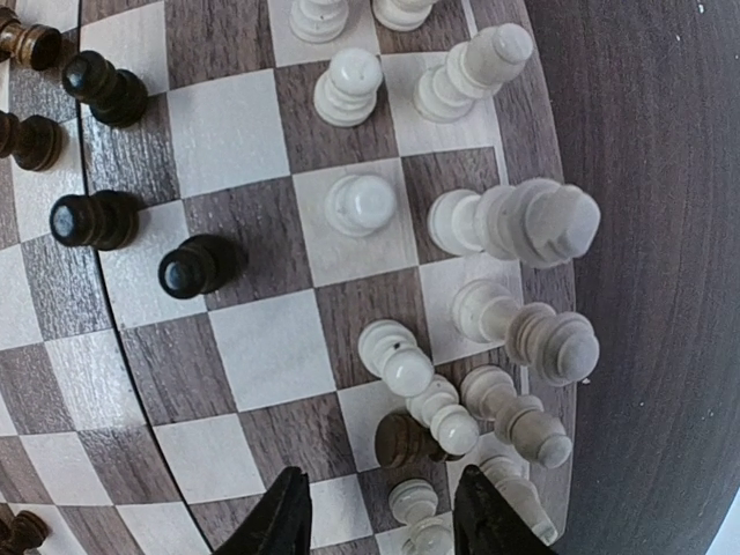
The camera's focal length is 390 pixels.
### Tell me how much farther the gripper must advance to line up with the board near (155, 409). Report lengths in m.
Approximately 0.011 m.

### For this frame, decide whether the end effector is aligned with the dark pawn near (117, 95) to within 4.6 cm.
No

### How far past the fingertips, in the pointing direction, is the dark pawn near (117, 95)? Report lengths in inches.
0.8 in forward.

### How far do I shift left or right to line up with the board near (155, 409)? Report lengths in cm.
6.6 cm to the left or so.

